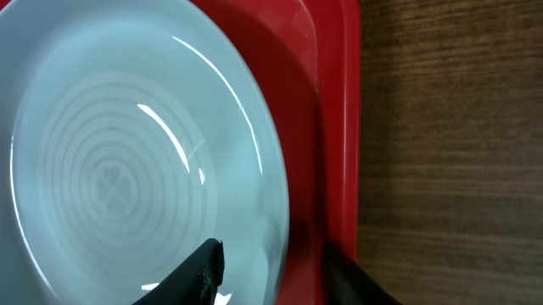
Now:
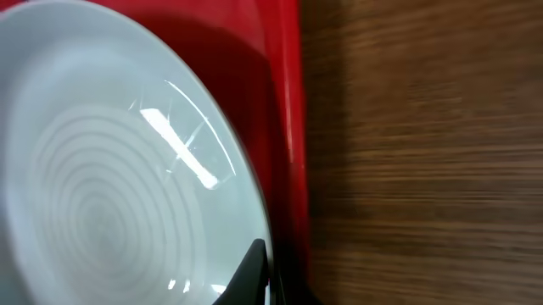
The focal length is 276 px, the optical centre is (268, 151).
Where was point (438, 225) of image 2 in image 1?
[486, 242]
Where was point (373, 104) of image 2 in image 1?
[431, 119]
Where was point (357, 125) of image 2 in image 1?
[412, 138]
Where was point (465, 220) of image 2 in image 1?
[515, 239]
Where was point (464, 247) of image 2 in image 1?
[512, 266]
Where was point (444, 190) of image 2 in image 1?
[495, 208]
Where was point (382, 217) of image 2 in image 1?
[429, 230]
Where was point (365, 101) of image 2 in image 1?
[422, 115]
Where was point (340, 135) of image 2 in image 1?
[394, 146]
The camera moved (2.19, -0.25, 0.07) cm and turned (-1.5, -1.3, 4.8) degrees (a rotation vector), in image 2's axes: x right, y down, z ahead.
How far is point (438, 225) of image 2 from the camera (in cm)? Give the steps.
In image 1: (486, 242)
Lens distortion: small
With the camera's turn undone = (486, 242) rotated by (1.5, 1.3, -4.8) degrees = (501, 217)
Parallax in x = 501 − 438 = 63 px
Pixels from centre = 501 − 268 = 233 px
Depth = (focal length × move right − pixels from centre × move ahead) ÷ parallax = (276 × 2.19 − 233 × 0.07) ÷ 63 = (604.44 − 16.31) ÷ 63 = 588.13 ÷ 63 = 9.3 cm
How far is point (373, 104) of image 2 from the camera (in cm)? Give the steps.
In image 1: (431, 119)
Lens distortion: small
With the camera's turn undone = (431, 119) rotated by (1.5, 1.3, -4.8) degrees = (437, 97)
Parallax in x = 437 − 373 = 64 px
Pixels from centre = 437 − 268 = 169 px
Depth = (focal length × move right − pixels from centre × move ahead) ÷ parallax = (276 × 2.19 − 169 × 0.07) ÷ 64 = (604.44 − 11.83) ÷ 64 = 592.61 ÷ 64 = 9.3 cm
